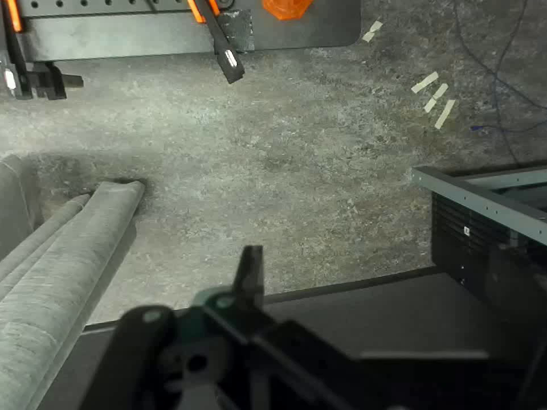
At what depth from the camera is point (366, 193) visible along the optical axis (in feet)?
5.243

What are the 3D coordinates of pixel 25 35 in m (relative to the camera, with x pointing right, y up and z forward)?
(-0.298, 0.205, 0.520)

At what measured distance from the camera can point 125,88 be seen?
1.377 meters

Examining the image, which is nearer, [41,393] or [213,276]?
[41,393]

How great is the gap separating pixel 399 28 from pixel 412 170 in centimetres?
51.8

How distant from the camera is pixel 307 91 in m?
1.457

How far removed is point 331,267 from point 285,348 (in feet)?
5.274

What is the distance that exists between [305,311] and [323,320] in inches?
3.44

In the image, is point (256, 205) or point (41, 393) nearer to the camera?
point (41, 393)

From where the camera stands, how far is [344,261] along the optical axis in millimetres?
1665

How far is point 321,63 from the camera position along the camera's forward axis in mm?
1436

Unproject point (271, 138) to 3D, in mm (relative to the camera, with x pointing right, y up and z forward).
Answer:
(-6, 238, 1487)

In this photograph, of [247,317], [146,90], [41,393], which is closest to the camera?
[247,317]

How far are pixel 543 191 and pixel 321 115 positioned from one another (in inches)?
33.83

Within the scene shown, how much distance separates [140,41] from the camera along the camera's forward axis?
1.787ft

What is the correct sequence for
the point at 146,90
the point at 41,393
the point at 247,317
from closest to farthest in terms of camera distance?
the point at 247,317, the point at 41,393, the point at 146,90

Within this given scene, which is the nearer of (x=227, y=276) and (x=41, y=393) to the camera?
(x=41, y=393)

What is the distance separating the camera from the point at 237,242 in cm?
158.1

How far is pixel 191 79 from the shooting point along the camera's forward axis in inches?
54.98

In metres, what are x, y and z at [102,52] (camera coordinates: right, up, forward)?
(-0.213, 0.192, 0.536)

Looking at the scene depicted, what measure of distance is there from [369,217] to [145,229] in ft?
2.768

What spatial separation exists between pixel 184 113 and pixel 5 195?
1.936 ft

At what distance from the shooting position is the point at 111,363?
9.4 cm
